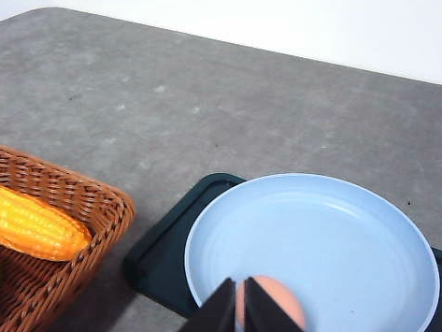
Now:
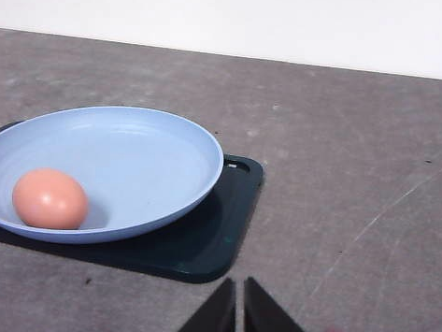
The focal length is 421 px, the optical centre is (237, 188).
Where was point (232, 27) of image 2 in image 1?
[421, 49]
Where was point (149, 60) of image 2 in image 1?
[324, 83]
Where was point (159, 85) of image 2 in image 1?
[339, 123]
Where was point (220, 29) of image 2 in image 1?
[406, 50]
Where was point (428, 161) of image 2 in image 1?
out of view
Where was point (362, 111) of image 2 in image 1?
out of view
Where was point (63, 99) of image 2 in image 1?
[246, 139]
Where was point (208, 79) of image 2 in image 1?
[391, 116]
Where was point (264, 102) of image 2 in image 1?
out of view
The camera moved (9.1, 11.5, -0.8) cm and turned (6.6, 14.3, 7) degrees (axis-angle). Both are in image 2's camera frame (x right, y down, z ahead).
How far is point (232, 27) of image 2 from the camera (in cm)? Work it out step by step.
In image 1: (421, 49)
Lens distortion: small
Without the rotation = (421, 49) rotated by (-6.6, -14.3, -7) degrees = (289, 95)
Parallax in y = 95 - 27 = 68 px
Pixels from centre = 95 - 188 = -93 px
Depth = (focal length × move down - pixels from centre × move ahead) / parallax = (421 × 11.5 - (-93) × (-0.8)) / 68 = (4841.5 - 74.4) / 68 = 4767.1 / 68 = 70.1 cm
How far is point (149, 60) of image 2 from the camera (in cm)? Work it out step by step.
In image 1: (324, 83)
Lens distortion: small
Without the rotation = (324, 83) rotated by (-6.6, -14.3, -7) degrees = (207, 132)
Parallax in y = 132 - 60 = 72 px
Pixels from centre = 132 - 188 = -56 px
Depth = (focal length × move down - pixels from centre × move ahead) / parallax = (421 × 11.5 - (-56) × (-0.8)) / 72 = (4841.5 - 44.8) / 72 = 4796.7 / 72 = 66.6 cm
